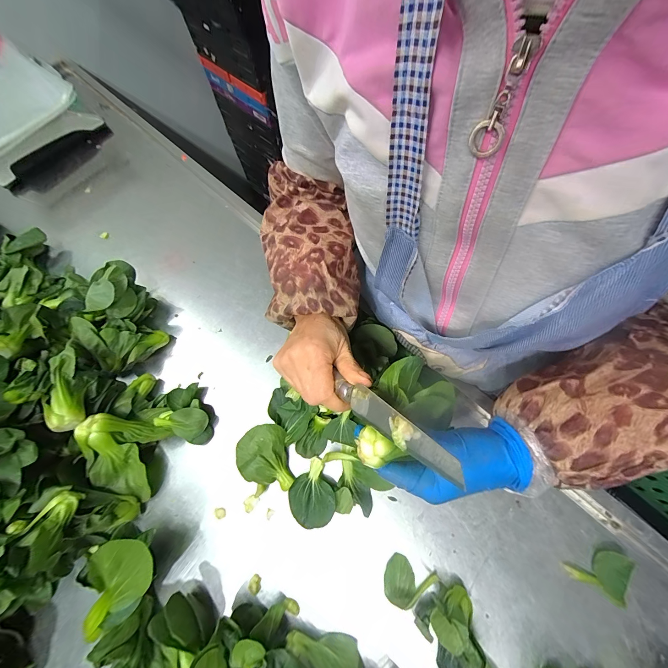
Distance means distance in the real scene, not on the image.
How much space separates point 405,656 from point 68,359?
1.768 feet

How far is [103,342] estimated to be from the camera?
444mm

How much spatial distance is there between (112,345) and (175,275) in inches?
6.87

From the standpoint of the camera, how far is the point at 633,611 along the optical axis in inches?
12.78

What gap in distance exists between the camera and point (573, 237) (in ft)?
0.532

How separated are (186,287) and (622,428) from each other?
1.979 feet

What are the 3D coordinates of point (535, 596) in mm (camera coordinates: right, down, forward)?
(229, 298, 337)

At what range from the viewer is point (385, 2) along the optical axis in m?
0.148

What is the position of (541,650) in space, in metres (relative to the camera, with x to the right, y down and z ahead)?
(0.223, 0.341, 0.319)

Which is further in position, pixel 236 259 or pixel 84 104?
pixel 84 104

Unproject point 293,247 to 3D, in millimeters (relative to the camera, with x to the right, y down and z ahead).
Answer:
(-45, -97, 331)

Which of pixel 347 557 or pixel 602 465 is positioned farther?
pixel 347 557

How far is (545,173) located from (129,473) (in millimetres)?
539

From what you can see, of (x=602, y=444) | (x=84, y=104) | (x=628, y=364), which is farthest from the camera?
(x=84, y=104)

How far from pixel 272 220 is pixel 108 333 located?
30.4 cm

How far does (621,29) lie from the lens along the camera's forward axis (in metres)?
0.112

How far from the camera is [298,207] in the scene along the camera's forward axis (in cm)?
35.9

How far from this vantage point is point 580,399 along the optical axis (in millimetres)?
224

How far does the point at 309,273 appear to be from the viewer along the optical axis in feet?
1.021

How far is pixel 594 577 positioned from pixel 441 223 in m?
0.435

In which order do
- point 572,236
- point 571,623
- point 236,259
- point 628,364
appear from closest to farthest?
point 572,236 → point 628,364 → point 571,623 → point 236,259

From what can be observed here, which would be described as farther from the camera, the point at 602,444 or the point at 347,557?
the point at 347,557

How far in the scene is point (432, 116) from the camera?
6.18 inches
